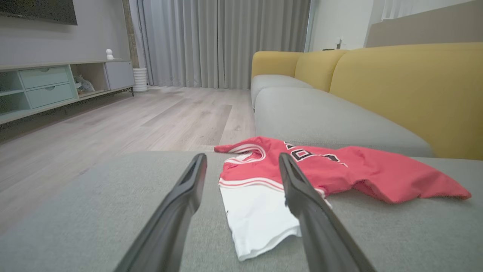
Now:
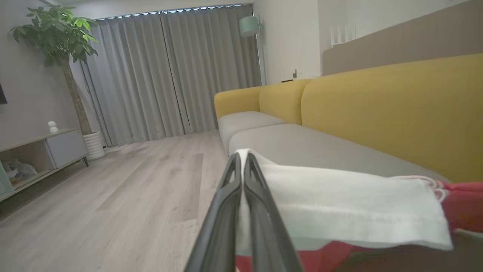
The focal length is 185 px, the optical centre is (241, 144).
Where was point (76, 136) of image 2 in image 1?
[127, 67]
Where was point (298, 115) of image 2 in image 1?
[328, 83]
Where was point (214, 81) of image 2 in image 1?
[257, 40]
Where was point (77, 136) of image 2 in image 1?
[128, 67]
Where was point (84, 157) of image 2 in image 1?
[131, 87]
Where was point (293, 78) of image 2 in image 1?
[336, 48]
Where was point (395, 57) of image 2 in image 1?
[434, 40]
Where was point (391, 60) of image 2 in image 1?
[430, 43]
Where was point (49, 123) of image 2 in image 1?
[107, 50]
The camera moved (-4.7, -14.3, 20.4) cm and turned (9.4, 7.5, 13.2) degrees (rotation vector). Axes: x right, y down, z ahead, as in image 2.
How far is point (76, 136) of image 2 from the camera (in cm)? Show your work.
Match in image 1: (127, 67)
Lens distortion: too large to triangulate
Depth ≈ 208.2 cm
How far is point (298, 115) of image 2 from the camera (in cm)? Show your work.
Match in image 1: (328, 83)
Lens distortion: small
Without the rotation = (328, 83) rotated by (-9.4, -7.5, -13.2) degrees = (286, 103)
Disparity in x = 286 - 298 = -12 px
Pixels from centre = 286 - 241 = 45 px
Depth = (focal length * move right - pixels from centre * move ahead) / disparity = (185 * (-4.7) - 45 * 20.4) / (-12) = (-869.5 - 918) / (-12) = -1787.5 / (-12) = 149.0 cm
